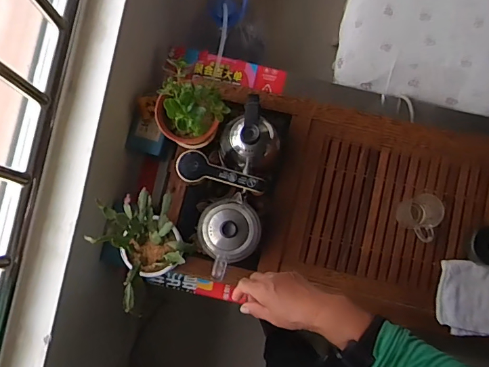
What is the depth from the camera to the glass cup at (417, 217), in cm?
90.5
